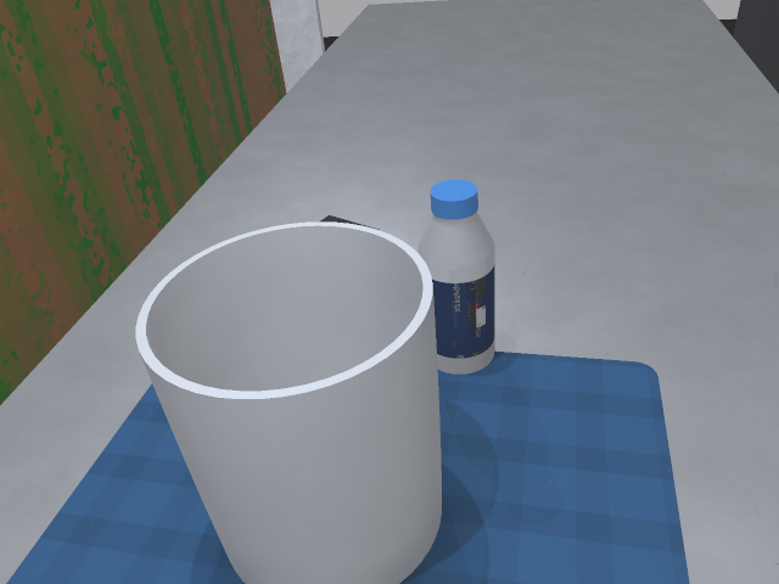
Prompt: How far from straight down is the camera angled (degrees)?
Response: 55

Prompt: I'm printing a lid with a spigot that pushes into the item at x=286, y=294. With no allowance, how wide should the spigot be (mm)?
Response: 125

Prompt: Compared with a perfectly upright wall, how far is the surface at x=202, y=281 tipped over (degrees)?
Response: 0

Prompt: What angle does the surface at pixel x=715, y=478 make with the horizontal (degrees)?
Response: 0

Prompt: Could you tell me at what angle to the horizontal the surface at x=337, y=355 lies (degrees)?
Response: 89

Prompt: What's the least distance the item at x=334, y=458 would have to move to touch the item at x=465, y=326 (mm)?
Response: 65

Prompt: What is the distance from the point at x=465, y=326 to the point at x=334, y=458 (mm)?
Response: 195

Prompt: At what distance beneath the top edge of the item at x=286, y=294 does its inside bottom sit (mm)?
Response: 150

